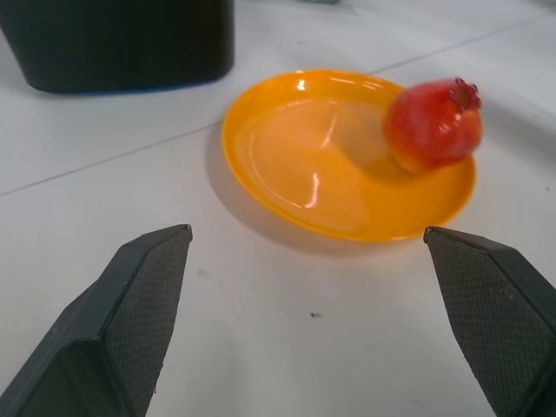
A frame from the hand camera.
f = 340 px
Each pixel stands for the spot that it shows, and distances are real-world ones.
Operator: For the log: distance between the spot at pixel (509, 343) and the spot at pixel (511, 340)?
Robot: Around 0.1 cm
Operator: Which is the more faraway one, the spot at pixel (487, 57) or the spot at pixel (93, 166)?
Robot: The spot at pixel (487, 57)
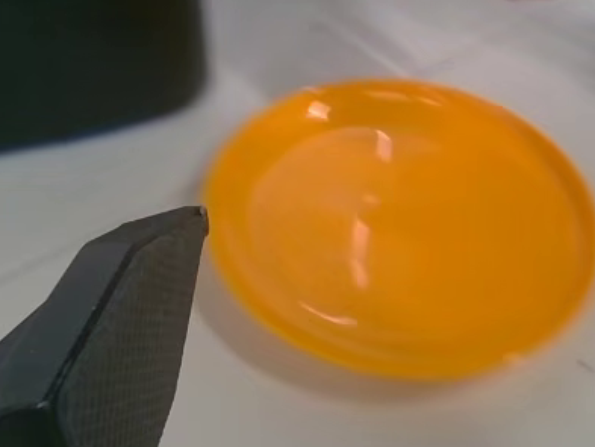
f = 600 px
Operator: For the log: distance between the spot at pixel (327, 273) and the spot at pixel (547, 144)?
Robot: Around 14.8 cm
Operator: Which is the more faraway one, the spot at pixel (40, 350) or the spot at pixel (450, 291)?
Robot: The spot at pixel (450, 291)
